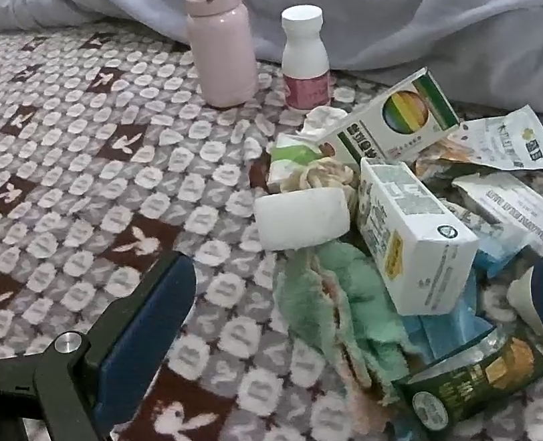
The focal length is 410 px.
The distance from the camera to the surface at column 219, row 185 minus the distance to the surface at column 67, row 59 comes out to -231 mm.
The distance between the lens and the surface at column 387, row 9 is 347 mm.
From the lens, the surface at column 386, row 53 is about 375 mm away.
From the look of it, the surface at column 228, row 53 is 396 mm from the camera.
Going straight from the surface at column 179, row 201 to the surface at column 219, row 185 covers 37 mm.
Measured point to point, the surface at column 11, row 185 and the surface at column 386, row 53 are 430 mm apart.
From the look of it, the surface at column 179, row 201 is 348 mm from the camera.
